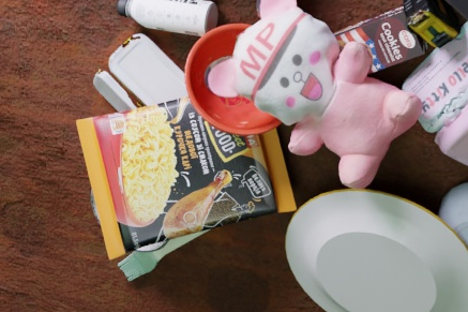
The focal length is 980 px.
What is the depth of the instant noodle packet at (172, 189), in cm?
112.3
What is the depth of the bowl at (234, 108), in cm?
110.1
